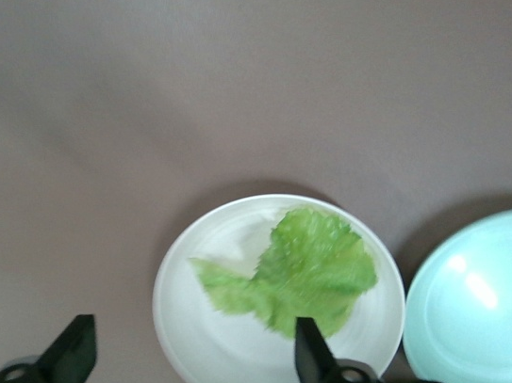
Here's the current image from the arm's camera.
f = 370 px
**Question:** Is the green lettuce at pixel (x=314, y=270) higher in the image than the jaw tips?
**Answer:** Yes

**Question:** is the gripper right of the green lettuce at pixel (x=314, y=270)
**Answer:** No

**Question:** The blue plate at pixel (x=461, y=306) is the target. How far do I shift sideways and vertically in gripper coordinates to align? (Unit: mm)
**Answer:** 223 millimetres right; 42 millimetres down

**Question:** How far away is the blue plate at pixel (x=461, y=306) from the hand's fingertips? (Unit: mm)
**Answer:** 271 millimetres

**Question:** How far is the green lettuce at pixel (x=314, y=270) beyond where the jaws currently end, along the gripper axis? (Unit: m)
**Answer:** 0.158 metres

